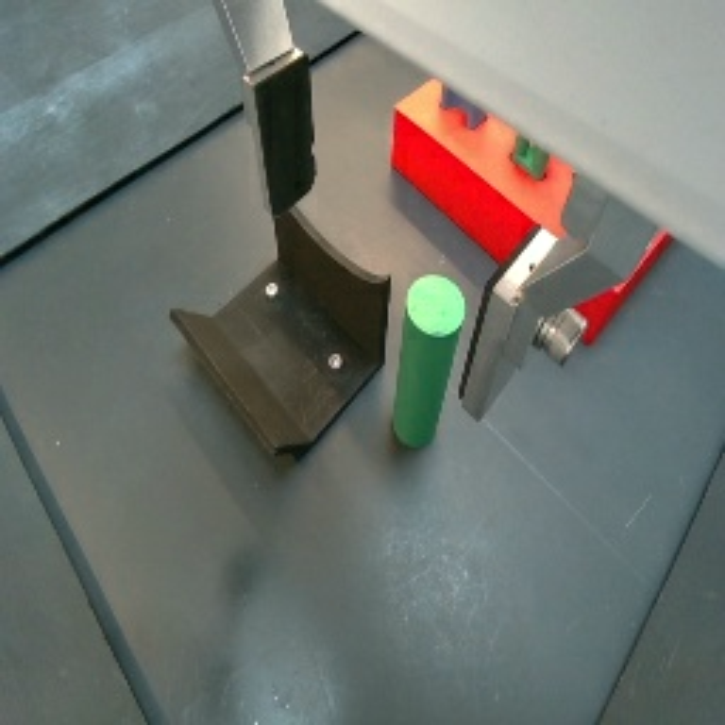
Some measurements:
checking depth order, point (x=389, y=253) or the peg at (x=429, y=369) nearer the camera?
The peg at (x=429, y=369) is the nearer one.
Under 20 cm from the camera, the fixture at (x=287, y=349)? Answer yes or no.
no
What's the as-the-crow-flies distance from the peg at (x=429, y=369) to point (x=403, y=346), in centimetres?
roughly 1.8 cm
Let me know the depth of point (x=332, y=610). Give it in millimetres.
268 mm or so.
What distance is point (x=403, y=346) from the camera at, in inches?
It's 10.2 in away.
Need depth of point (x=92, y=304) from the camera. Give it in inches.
That's 14.6 in.
